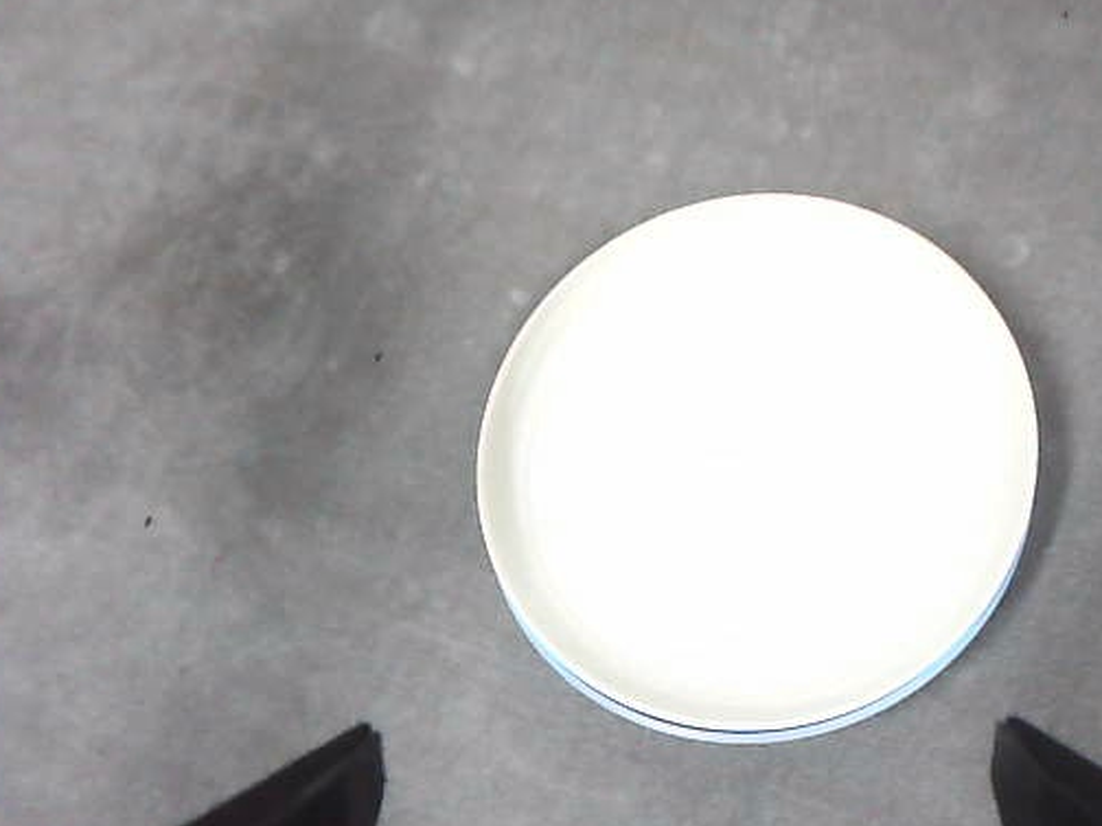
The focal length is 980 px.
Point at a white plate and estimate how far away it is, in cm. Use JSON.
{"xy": [754, 463], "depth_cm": 38.7}
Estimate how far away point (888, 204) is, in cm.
42.3
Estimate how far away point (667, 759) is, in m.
0.354
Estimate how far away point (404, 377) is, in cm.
43.5
